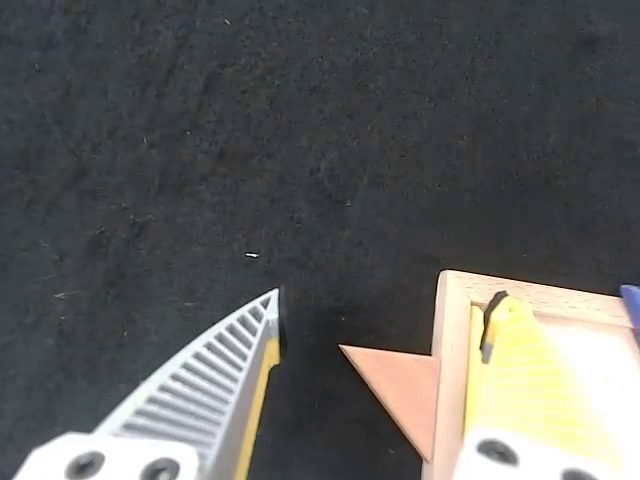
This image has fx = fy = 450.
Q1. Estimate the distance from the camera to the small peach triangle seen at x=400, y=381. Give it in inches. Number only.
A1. 6.1

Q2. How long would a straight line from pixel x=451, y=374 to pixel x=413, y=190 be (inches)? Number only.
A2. 2.7

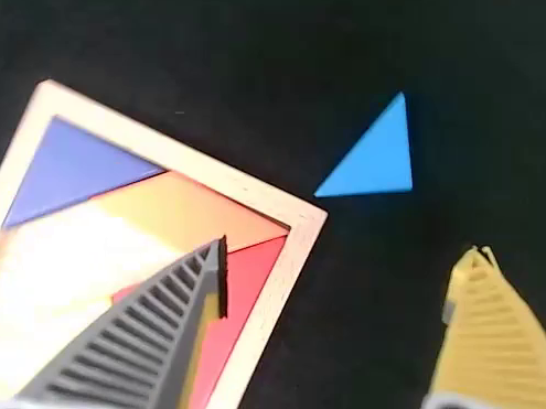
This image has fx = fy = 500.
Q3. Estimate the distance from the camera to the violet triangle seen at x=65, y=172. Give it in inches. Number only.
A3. 7.5

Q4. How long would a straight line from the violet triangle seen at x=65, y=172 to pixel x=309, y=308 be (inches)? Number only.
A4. 4.2

